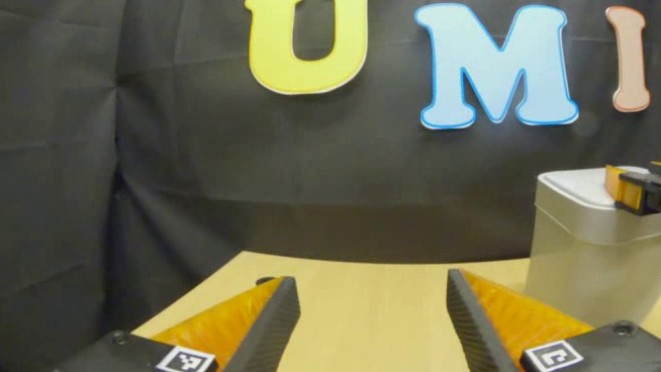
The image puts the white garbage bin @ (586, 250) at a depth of 29 centimeters.
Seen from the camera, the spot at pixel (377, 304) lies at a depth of 63 centimeters.
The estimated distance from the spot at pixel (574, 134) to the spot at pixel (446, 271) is 50 centimeters.
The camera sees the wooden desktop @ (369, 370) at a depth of 43 centimeters.
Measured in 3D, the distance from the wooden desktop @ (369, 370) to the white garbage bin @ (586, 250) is 37 centimeters.
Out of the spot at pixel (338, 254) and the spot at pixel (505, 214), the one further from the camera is the spot at pixel (338, 254).
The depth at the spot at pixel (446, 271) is 75 centimeters.
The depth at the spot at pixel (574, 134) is 61 centimeters.
